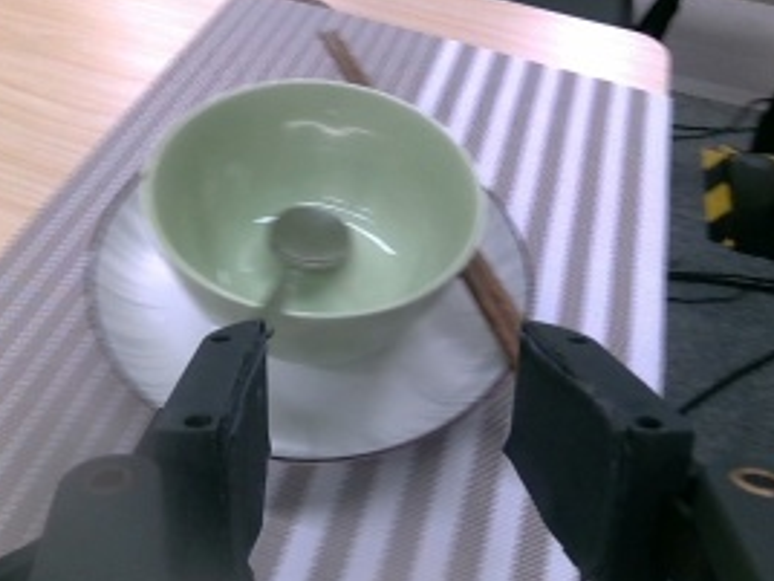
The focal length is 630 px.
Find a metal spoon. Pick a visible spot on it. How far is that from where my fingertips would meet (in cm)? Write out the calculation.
Where the fingertips would meet: pixel (385, 366), depth ≈ 11.2 cm
Metal spoon: pixel (310, 235), depth ≈ 26.9 cm
Forward = object depth − fingertip depth = 26.9 − 11.2 = 15.7 cm
Right of the fingertips ≈ -2.0 cm
Down from the fingertips ≈ -4.7 cm
Straight-line distance = √(forward² + right² + down²) = √(15.7² + (-2.0)² + (-4.7)²) = 16.5 cm
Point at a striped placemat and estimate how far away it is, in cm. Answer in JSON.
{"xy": [417, 576], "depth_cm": 22.1}
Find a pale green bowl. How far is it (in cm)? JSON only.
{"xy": [301, 140], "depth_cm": 26.8}
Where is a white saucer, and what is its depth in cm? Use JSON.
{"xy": [356, 409], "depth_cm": 23.5}
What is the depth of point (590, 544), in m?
0.077
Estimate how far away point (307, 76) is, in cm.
38.5
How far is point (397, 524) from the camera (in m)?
0.231
